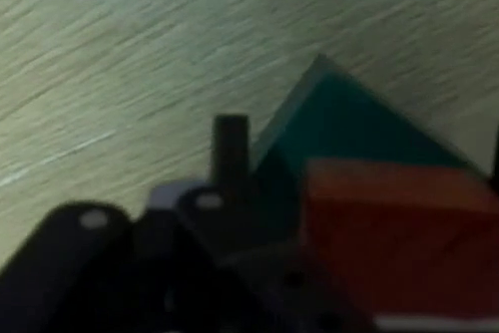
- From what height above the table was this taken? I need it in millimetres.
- 223 mm
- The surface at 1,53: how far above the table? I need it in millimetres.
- 0 mm
